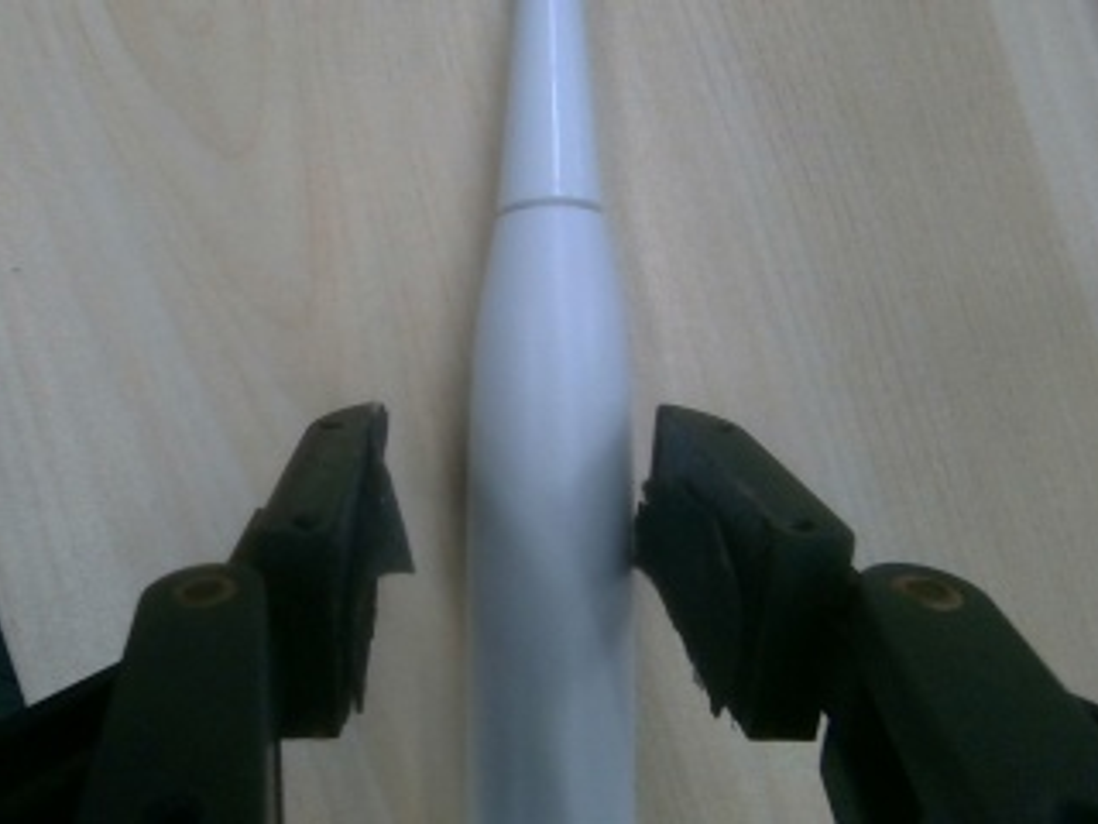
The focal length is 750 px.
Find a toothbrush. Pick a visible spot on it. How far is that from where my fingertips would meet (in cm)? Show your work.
Where the fingertips would meet: at (507, 455), depth ~ 11.2 cm
Toothbrush: at (554, 712), depth ~ 9.0 cm
Forward = object depth - fingertip depth = 9.0 - 11.2 = -2.2 cm
Right of the fingertips ~ 0.4 cm
Down from the fingertips ~ 3.0 cm
Distance = sqrt(forward**2 + right**2 + down**2) = sqrt((-2.2)**2 + 0.4**2 + 3.0**2) = 3.7 cm
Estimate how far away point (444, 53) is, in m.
0.126
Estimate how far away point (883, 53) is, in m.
0.126
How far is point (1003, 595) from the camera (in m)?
0.127
